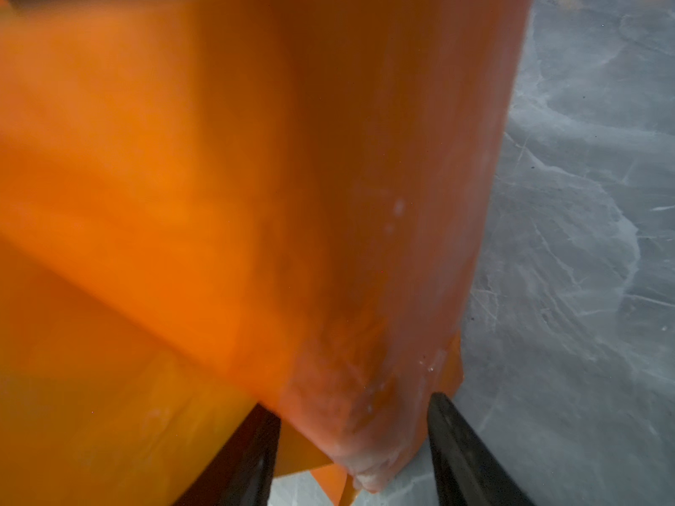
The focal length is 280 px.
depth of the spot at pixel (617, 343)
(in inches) Roughly 5.8 inches.
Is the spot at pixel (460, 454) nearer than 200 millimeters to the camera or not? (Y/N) Y
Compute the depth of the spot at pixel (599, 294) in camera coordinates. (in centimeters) Its depth is about 16.0 centimeters.
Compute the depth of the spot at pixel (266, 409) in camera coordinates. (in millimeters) Maybe 89 millimeters.
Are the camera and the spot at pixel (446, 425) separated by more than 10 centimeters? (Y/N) N
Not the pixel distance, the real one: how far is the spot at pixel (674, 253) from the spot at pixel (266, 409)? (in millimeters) 235 millimeters or so.
